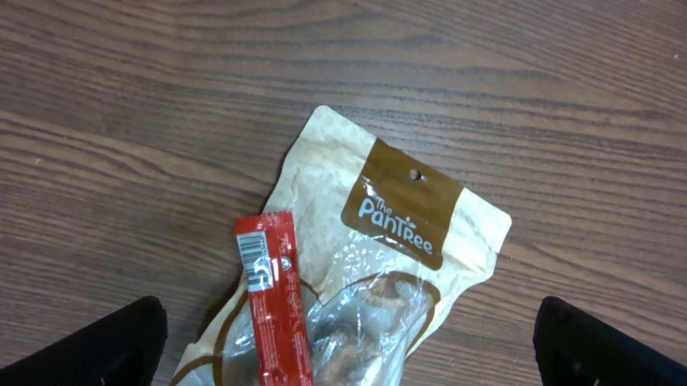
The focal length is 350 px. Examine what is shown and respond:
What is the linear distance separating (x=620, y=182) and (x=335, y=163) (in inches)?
8.52

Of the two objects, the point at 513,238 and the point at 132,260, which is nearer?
the point at 132,260

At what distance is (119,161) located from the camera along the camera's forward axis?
8.19 inches

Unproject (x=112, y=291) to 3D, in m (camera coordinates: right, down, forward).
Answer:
(-0.141, 0.059, 0.210)

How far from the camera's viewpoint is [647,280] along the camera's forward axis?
263 mm

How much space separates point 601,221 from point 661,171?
0.206 ft

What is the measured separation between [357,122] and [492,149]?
0.096 metres

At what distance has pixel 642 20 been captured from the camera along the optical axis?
0.835 ft

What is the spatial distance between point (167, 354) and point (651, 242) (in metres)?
0.352

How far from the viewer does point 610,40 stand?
0.251 m

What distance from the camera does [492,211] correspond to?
0.239 m

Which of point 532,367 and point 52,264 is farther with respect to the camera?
point 532,367

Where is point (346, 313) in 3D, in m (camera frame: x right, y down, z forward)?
(0.001, 0.071, 0.208)

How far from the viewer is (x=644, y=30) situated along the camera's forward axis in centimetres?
25.5

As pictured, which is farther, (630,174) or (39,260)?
(630,174)

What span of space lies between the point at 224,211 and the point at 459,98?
0.172 metres

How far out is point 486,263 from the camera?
0.755ft

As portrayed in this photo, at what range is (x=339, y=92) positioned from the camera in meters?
0.225

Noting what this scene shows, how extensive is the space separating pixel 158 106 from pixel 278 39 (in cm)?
8.5

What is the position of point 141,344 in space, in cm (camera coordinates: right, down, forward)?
(-4.9, 3.7, 8.4)

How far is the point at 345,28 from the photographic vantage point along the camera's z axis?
0.224 meters
